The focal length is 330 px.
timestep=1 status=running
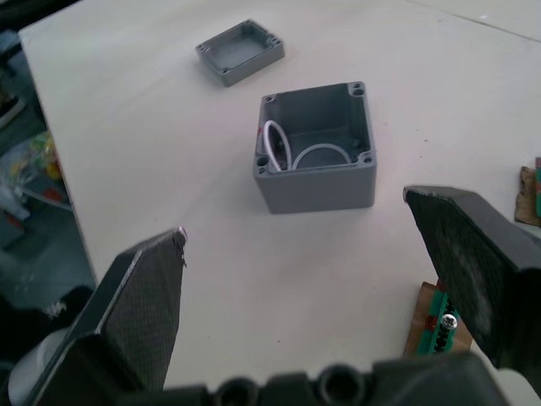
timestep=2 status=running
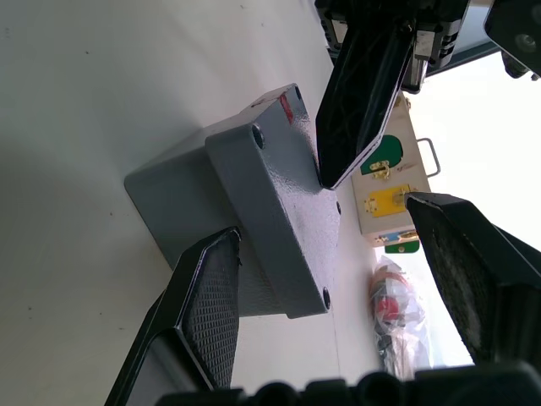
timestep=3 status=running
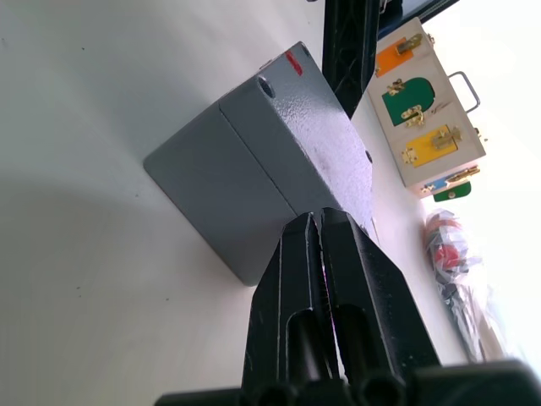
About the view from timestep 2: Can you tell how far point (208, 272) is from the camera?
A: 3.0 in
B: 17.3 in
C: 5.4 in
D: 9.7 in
A: 3.0 in
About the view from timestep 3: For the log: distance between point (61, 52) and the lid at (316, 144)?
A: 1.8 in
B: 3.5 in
B: 3.5 in
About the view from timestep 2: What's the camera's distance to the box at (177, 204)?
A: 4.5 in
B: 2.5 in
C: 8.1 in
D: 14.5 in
A: 4.5 in
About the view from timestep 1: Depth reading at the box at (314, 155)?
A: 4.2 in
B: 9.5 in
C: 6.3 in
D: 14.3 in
B: 9.5 in
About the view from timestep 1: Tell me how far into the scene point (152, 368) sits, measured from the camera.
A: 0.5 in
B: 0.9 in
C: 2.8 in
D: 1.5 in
C: 2.8 in
